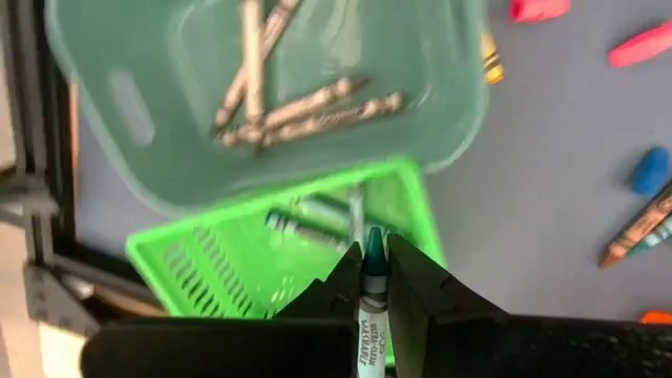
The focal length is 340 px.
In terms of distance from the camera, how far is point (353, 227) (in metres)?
0.21

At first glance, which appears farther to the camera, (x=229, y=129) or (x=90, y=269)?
(x=90, y=269)

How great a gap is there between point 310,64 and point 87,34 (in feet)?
0.31

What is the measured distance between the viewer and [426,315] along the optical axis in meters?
0.06

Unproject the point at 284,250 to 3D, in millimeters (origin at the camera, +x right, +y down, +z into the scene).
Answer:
(-37, 39, 229)

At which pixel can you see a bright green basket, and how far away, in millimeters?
(263, 257), 234 millimeters

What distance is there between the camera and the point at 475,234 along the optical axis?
0.20 m

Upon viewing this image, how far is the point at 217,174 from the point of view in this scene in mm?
185

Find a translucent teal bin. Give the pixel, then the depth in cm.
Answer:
(125, 116), 15.7 cm

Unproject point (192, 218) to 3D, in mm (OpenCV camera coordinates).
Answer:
(-69, 13, 160)

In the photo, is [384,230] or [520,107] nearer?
[520,107]

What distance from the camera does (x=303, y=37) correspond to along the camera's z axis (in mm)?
168

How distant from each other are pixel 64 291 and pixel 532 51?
0.34 metres

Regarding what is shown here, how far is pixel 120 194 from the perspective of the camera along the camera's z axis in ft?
0.76

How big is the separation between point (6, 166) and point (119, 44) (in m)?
0.15

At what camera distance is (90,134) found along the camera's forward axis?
21.4 centimetres

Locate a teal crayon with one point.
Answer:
(372,305)

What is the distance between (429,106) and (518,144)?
0.170 ft

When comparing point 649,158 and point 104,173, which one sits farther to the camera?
point 104,173

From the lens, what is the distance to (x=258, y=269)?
0.24 m
